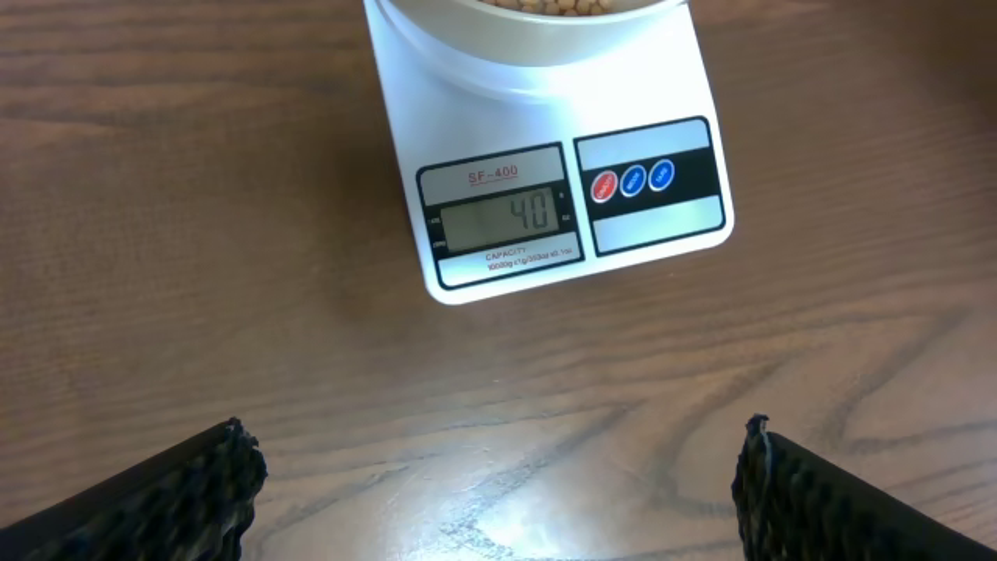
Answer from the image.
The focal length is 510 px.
### Which vertical direction in the image is the scale at (563, 165) from the bowl at (514, 38)? Answer up or down.
Down

### Is the display at (510, 217) too wide to grasp if the fingers open to 3 centimetres?
No

### Image-space vertical direction needed to move the display at (510, 217) onto the bowl at (514, 38): up or down?
Up

